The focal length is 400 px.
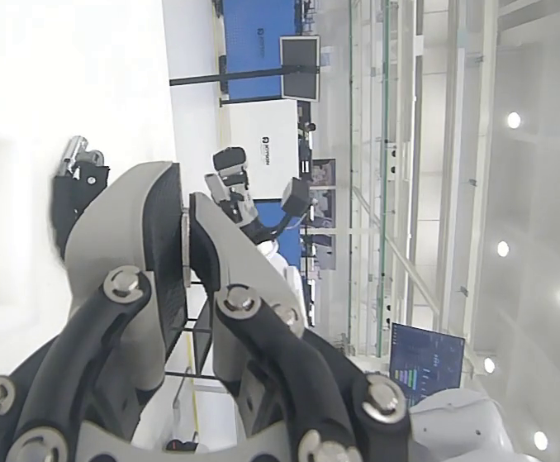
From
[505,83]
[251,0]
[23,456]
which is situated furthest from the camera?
[505,83]

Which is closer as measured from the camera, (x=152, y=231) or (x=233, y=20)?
(x=152, y=231)

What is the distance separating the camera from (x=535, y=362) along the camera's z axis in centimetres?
497.2

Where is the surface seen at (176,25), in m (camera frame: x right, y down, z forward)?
(-0.867, -1.800, 3.206)

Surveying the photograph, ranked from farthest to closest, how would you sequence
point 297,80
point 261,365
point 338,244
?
point 338,244 → point 297,80 → point 261,365

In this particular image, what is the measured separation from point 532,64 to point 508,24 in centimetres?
59.9

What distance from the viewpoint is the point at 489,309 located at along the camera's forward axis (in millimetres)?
5582

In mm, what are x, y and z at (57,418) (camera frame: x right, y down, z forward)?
(-37, 32, 62)

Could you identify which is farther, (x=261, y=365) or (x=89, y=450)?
(x=261, y=365)

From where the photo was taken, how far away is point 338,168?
19.290 ft

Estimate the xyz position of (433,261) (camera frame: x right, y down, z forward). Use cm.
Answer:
(207.1, 40.0, 612.9)

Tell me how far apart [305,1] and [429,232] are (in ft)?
11.45

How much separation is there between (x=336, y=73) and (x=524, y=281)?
326.4 centimetres

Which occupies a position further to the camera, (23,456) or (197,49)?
(197,49)

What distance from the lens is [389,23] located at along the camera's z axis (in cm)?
519.9

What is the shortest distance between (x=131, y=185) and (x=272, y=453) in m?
0.08

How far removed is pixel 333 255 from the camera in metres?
6.08

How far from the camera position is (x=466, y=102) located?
16.618 ft

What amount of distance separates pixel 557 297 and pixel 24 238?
530.6cm

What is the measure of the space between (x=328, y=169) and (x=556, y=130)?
8.206 ft

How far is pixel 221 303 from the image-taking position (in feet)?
0.30

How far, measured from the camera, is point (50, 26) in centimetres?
34.7

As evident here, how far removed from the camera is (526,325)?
5.06 metres
